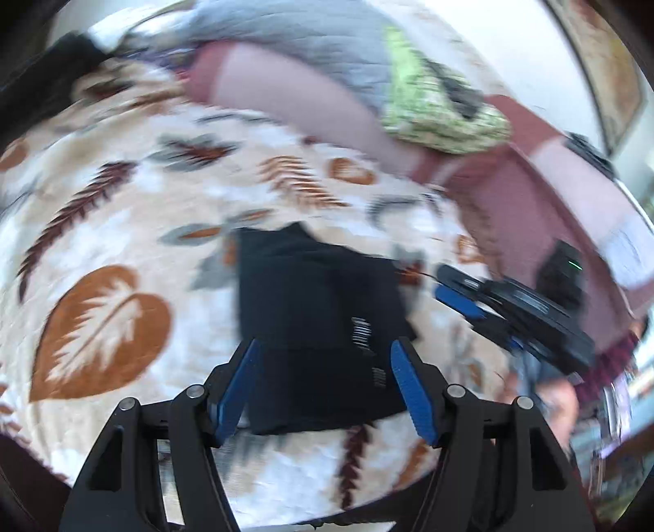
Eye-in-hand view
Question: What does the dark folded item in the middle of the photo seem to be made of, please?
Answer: Fabric

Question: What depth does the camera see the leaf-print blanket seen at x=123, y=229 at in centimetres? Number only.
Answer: 19.7

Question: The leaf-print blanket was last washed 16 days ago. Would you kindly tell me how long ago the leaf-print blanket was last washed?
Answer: 16 days ago

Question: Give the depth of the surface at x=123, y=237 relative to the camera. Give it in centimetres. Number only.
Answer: 19.3

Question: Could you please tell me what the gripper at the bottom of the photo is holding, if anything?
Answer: The gripper isn't holding anything; its jaws are open.

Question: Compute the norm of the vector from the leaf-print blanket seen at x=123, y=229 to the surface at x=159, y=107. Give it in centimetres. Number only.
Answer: 34.4

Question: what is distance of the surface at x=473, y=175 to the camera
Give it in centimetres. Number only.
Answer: 72.4

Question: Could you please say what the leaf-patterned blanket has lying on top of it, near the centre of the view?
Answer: A folded black garment or cloth

